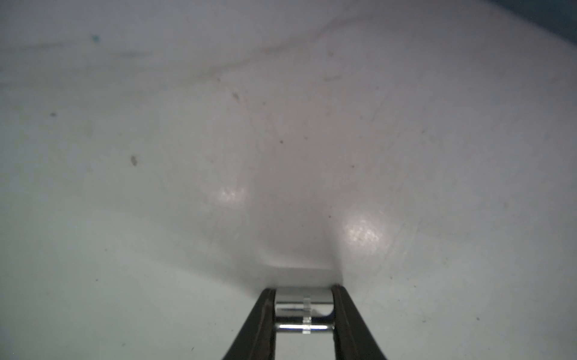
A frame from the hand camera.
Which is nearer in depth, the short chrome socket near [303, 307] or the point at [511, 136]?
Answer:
The nearer one is the point at [511, 136].
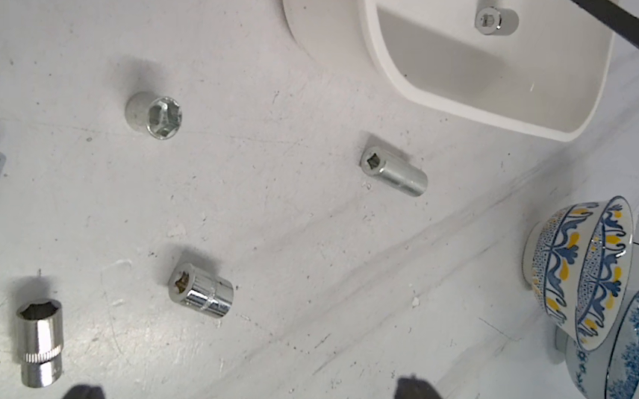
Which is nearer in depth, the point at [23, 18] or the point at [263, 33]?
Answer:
The nearer one is the point at [23, 18].
